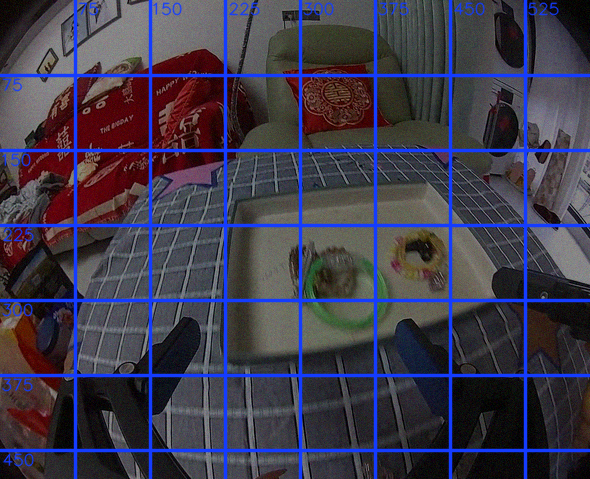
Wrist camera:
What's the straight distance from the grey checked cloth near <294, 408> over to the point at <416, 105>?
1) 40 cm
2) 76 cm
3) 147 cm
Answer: 3)
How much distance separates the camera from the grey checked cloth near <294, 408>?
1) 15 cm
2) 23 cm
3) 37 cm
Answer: 1)
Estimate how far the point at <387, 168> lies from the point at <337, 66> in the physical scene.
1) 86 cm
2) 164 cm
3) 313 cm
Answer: 1)
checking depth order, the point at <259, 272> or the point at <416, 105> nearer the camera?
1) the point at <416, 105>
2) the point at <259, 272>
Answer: 2)
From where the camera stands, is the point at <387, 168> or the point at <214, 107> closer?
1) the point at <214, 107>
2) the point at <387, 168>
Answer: 2)
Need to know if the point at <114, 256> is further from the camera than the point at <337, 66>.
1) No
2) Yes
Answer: 1)
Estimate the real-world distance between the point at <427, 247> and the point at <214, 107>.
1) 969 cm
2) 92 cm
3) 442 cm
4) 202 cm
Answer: 2)
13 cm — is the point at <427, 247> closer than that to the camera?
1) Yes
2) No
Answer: 2)
